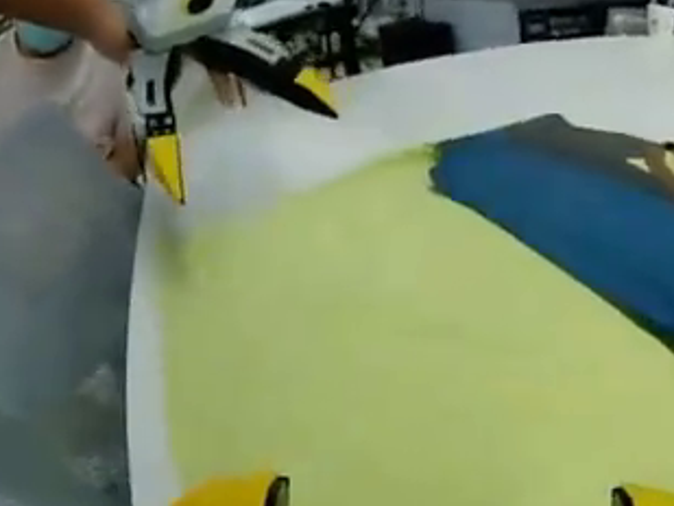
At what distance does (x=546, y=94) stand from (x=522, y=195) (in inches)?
10.99

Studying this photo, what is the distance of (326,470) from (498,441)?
2.86 inches

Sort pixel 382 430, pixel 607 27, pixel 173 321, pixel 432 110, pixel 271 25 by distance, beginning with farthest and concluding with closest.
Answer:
pixel 607 27 → pixel 271 25 → pixel 432 110 → pixel 173 321 → pixel 382 430

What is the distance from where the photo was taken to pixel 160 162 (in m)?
0.296

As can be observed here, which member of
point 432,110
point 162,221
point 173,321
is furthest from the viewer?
point 432,110

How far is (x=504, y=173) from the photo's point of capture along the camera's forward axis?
1.095 ft

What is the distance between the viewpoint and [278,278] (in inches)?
11.68

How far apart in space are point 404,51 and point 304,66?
253.6 cm

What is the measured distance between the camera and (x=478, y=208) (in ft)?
1.021

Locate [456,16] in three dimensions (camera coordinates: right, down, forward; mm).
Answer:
(609, -1346, 2302)

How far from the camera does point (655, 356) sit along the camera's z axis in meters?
0.177

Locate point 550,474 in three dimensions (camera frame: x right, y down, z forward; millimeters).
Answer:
(79, 87, 150)

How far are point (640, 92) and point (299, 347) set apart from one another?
1.752ft

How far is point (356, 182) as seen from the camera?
384mm

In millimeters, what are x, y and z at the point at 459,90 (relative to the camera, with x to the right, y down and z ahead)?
(150, -212, 558)

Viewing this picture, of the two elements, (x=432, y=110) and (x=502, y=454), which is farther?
(x=432, y=110)

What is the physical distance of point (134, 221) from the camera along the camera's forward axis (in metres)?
0.455

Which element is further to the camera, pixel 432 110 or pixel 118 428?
pixel 432 110

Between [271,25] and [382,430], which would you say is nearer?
[382,430]

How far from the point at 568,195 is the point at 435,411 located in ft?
0.647

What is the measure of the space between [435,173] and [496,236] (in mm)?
89

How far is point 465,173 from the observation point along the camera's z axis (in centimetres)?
34.3

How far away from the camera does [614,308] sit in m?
0.209
